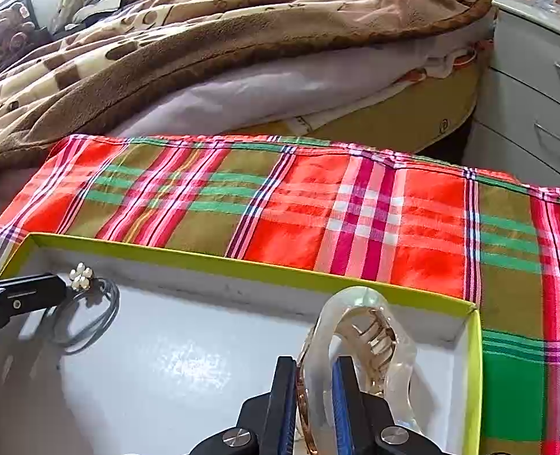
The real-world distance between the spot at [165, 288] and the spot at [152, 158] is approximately 14.3 cm.
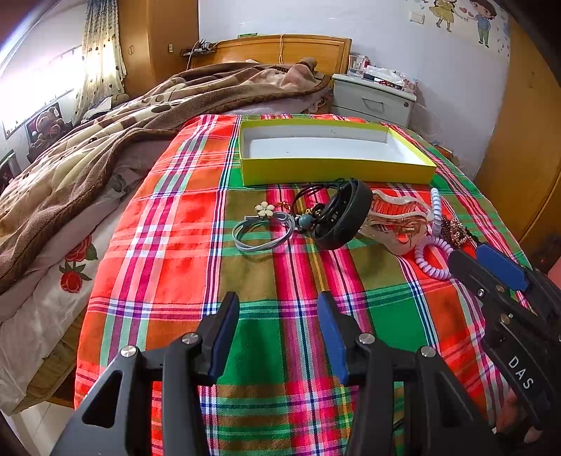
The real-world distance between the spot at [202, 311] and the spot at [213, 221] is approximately 9.0 cm.
